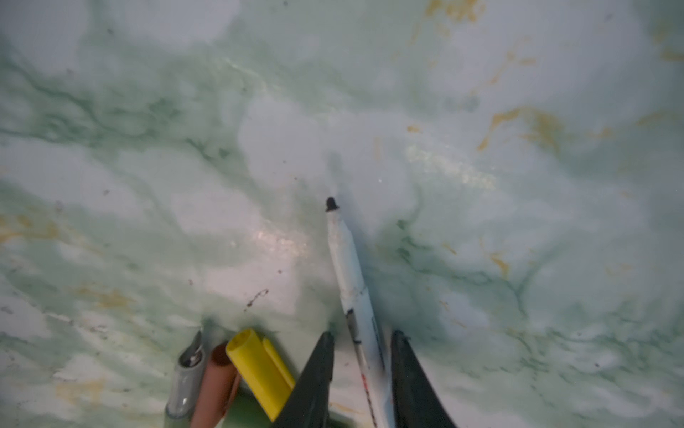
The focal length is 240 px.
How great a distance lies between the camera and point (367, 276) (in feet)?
0.284

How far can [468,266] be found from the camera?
83 mm

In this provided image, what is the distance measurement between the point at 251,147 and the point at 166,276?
0.062m

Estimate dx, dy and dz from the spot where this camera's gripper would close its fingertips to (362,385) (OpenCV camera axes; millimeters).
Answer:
(1, 23, 11)

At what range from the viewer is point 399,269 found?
85 millimetres

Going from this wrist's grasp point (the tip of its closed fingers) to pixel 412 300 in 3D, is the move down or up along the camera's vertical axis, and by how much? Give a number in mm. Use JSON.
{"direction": "up", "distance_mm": 18}

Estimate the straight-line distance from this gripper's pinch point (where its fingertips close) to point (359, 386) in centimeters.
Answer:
2.6

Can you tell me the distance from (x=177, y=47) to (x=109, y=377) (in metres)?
0.142

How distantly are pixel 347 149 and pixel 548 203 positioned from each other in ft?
0.211

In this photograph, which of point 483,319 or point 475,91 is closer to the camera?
point 475,91

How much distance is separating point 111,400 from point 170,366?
0.141ft

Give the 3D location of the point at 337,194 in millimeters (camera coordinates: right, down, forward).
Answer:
(-8, -4, 77)

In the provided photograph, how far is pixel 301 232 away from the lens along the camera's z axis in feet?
0.270

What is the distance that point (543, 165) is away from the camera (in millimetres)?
71

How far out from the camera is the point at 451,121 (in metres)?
0.068

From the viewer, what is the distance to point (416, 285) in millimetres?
87

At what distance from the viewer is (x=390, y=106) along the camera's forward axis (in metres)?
0.068

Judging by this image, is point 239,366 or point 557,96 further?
point 239,366

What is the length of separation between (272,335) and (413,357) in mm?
58

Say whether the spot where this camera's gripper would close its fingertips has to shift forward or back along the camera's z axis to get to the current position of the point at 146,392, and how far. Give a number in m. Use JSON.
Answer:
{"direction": "forward", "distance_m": 0.020}

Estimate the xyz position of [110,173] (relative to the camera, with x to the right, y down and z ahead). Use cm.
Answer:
(-8.4, -1.1, 7.9)

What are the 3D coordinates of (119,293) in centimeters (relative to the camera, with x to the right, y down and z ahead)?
(-9.7, 3.2, 9.5)

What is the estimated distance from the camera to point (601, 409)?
103 mm

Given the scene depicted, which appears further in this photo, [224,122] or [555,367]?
[555,367]
